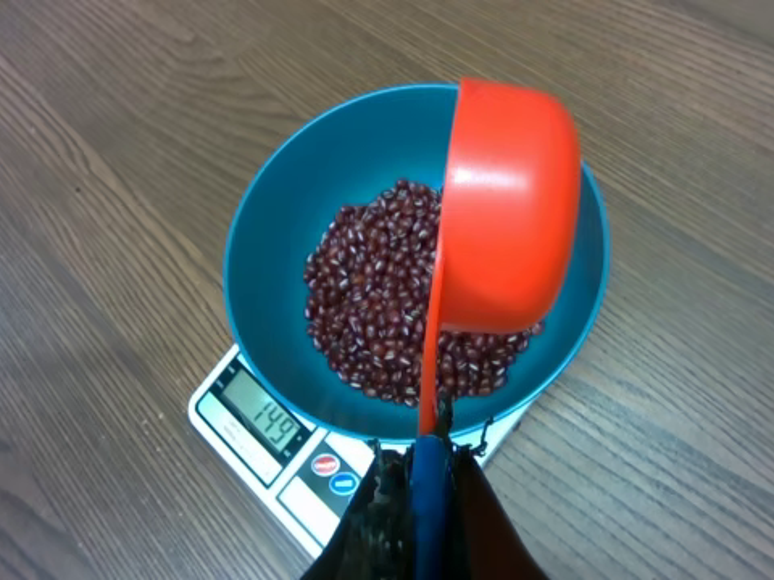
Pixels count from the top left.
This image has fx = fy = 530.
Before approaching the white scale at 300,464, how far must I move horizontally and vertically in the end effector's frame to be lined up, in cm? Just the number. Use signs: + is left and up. [+7.7, -13.4]
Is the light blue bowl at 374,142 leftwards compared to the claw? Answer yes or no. Yes
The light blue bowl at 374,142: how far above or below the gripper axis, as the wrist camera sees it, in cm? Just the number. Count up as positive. +2.6
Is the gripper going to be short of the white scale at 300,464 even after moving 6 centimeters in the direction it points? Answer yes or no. Yes
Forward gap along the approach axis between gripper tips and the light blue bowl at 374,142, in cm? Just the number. 21.0
